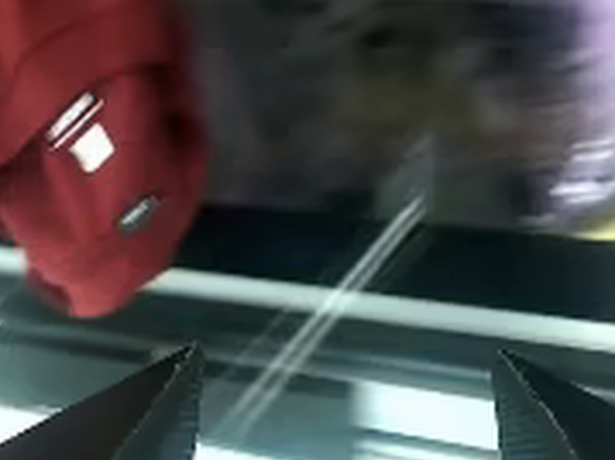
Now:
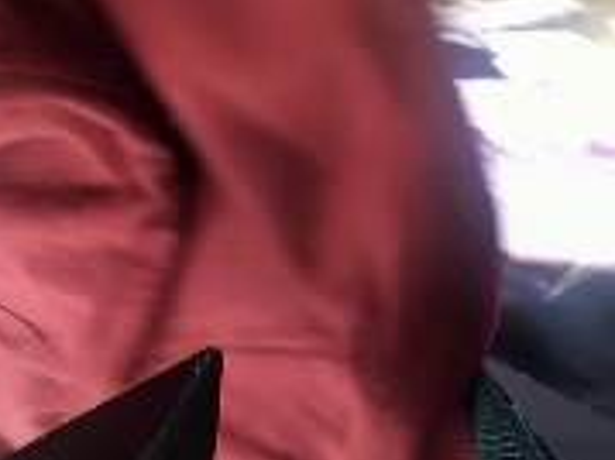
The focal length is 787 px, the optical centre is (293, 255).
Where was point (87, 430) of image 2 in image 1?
on the gripper
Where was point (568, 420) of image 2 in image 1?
on the gripper
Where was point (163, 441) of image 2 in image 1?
on the gripper
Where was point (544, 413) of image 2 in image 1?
on the gripper
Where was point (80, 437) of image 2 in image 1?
on the gripper
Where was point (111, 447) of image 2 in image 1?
on the gripper
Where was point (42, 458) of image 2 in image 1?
on the gripper
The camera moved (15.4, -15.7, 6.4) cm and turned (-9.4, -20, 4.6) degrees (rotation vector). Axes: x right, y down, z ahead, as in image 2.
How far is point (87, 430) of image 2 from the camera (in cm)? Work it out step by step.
Match in image 1: it moves with the camera, so can't triangulate
Depth by eye ≈ 12.2 cm
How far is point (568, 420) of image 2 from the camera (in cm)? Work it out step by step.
Match in image 1: it moves with the camera, so can't triangulate
Depth by eye ≈ 12.8 cm
